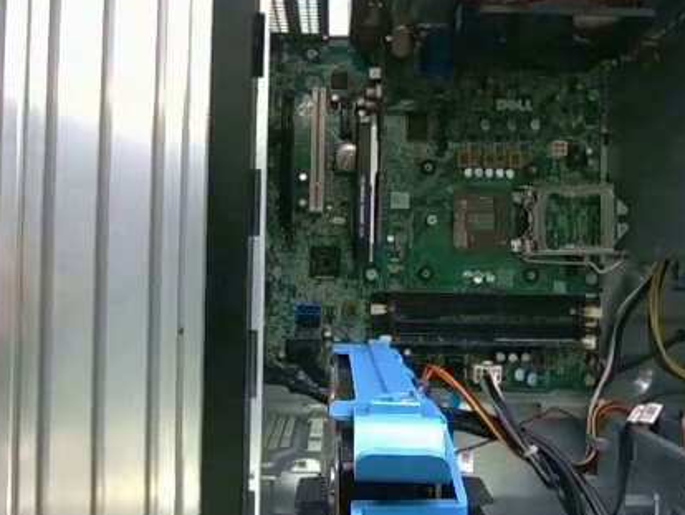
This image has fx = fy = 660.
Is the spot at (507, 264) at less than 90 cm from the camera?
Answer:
Yes.
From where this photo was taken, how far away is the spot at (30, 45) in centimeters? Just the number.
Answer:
48.2
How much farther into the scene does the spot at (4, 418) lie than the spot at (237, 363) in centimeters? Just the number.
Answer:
17.1
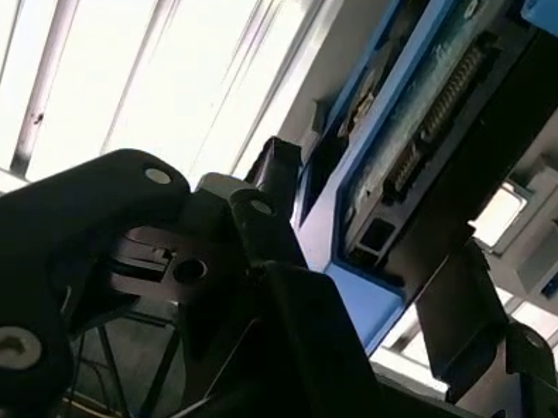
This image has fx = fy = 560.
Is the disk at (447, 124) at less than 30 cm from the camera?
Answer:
Yes.
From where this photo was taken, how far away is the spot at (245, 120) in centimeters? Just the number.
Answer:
28.7
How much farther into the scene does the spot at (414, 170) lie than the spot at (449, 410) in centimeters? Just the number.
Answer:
3.2
